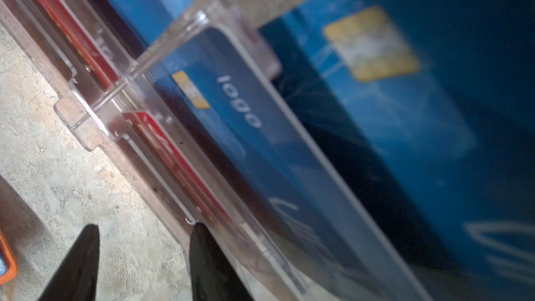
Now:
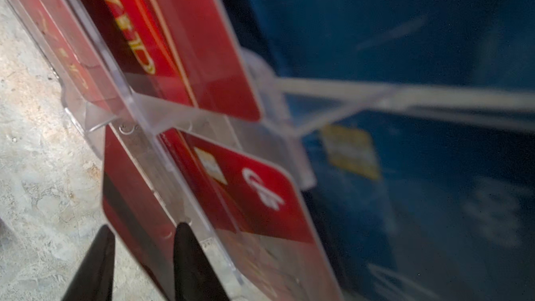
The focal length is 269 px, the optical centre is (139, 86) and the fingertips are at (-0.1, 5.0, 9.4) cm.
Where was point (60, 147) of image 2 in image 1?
[74, 154]
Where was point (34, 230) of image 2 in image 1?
[65, 230]
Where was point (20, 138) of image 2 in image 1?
[45, 149]
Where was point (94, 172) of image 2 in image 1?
[104, 173]
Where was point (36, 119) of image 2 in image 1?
[54, 131]
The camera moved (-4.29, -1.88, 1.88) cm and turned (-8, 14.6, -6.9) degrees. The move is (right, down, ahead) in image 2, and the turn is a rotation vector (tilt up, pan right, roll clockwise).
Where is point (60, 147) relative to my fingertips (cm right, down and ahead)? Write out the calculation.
In image 1: (74, 154)
Lens distortion: small
Corrected for the turn = (74, 154) rotated by (8, -14.6, 6.9) degrees = (-9, 107)
Disparity in x = -9 − 60 = -69 px
Pixels from centre = -9 − 139 = -148 px
Depth = (focal length × move right − pixels from centre × move ahead) ÷ disparity = (269 × (-4.29) − (-148) × 1.88) ÷ (-69) = (-1154.01 − (-278.24)) ÷ (-69) = -875.77 ÷ (-69) = 12.7 cm
Right of the camera ≈ -3.7 cm
Down from the camera ≈ 2.7 cm
From the fingertips = (right, down, depth) − fingertips = (-3.7, 2.7, 12.7) − (-0.1, 5.0, 9.4) = (-3.6, -2.3, 3.3) cm
Would closing now pinch that exact spot? no
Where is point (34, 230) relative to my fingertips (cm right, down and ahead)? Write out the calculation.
In image 1: (65, 230)
Lens distortion: small
Corrected for the turn = (65, 230) rotated by (8, -14.6, 6.9) degrees = (-25, 184)
Disparity in x = -25 − 34 = -59 px
Pixels from centre = -25 − 139 = -164 px
Depth = (focal length × move right − pixels from centre × move ahead) ÷ disparity = (269 × (-4.29) − (-164) × 1.88) ÷ (-59) = (-1154.01 − (-308.32)) ÷ (-59) = -845.69 ÷ (-59) = 14.3 cm
Right of the camera ≈ -5.6 cm
Down from the camera ≈ 7.1 cm
From the fingertips = (right, down, depth) − fingertips = (-5.6, 7.1, 14.3) − (-0.1, 5.0, 9.4) = (-5.5, 2.1, 4.9) cm
Would closing now pinch that exact spot? no
